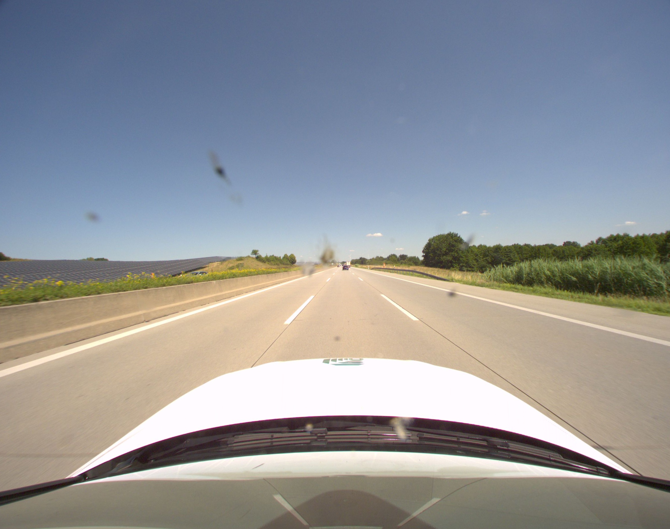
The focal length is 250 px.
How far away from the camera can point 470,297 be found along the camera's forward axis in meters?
10.9

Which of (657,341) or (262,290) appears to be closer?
(657,341)

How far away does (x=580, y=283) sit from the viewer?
522 inches

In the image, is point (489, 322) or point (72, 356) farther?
point (489, 322)

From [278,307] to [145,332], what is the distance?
12.9 feet

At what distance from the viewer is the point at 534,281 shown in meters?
16.9

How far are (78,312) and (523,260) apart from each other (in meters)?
24.0

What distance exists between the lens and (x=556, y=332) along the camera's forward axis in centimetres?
540

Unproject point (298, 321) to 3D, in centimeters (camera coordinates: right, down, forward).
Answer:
(-110, 156, 672)

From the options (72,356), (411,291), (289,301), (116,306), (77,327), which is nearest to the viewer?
(72,356)

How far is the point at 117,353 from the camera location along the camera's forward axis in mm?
4490

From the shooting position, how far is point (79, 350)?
15.5 feet

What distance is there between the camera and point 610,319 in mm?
6443

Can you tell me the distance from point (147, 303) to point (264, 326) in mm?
3999

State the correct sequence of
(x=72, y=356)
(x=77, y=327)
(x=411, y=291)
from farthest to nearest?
(x=411, y=291) > (x=77, y=327) > (x=72, y=356)

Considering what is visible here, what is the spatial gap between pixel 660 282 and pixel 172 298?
18.8 m

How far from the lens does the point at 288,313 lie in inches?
314

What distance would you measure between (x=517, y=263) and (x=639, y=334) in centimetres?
1705

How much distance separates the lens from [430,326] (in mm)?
6036

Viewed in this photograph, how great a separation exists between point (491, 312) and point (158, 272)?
1129 centimetres

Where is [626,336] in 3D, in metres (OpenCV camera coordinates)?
(5.65, 1.43, 4.94)

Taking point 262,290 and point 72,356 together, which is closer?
point 72,356

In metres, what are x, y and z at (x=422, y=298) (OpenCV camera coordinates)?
(3.63, 1.53, 11.04)
